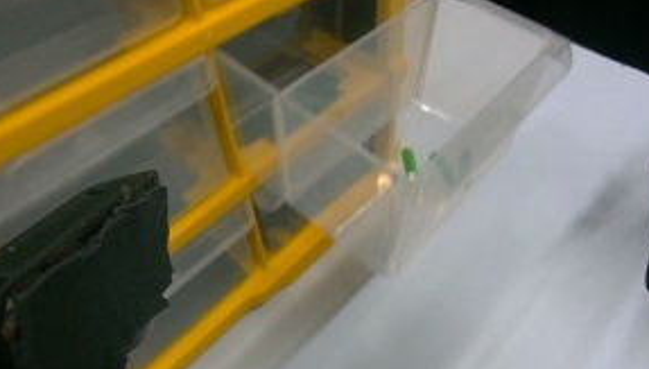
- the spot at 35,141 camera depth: 7 in
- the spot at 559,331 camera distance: 13 in
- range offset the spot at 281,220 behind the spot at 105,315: 10 in
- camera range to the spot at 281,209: 13 in
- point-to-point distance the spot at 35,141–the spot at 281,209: 7 in
